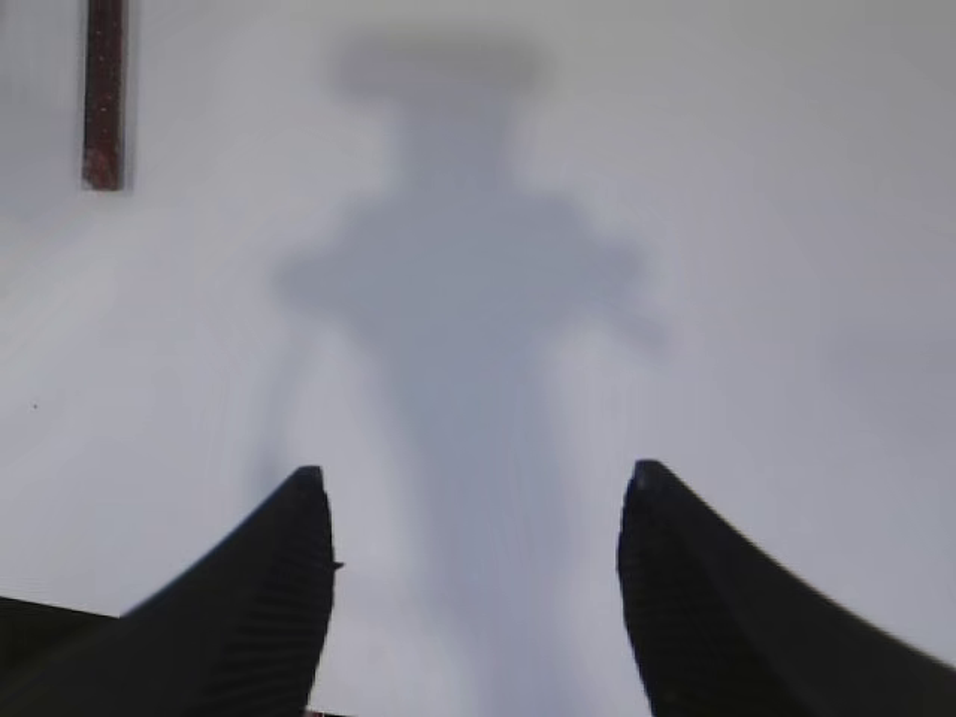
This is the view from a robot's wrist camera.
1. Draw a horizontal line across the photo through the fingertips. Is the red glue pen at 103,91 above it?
Yes.
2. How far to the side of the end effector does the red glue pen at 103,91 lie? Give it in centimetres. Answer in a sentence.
Measured sideways from the fingers, the position of the red glue pen at 103,91 is 15.7 cm left.
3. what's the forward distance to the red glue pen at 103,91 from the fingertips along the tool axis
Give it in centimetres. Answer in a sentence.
The approach-axis offset between the TCP and the red glue pen at 103,91 is 24.2 cm.
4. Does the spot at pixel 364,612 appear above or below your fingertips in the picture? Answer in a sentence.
The spot at pixel 364,612 appears below the fingertips in the picture.
